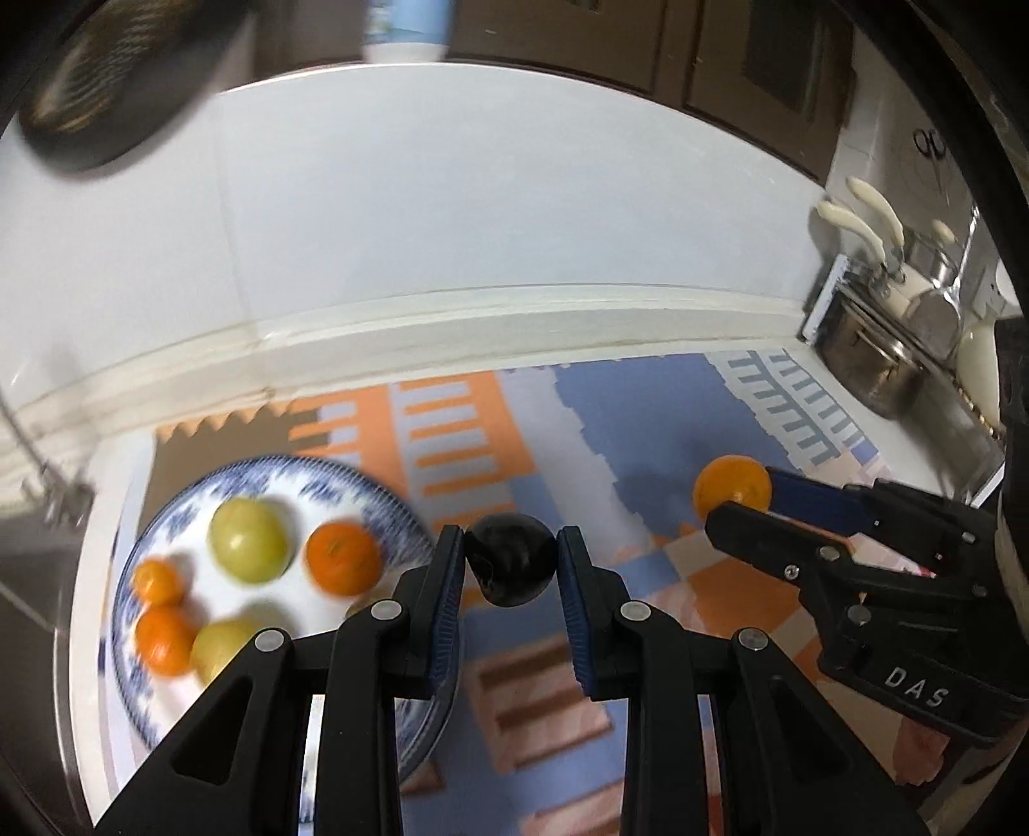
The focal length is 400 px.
the small dark round fruit width, estimated - 1.1 inches
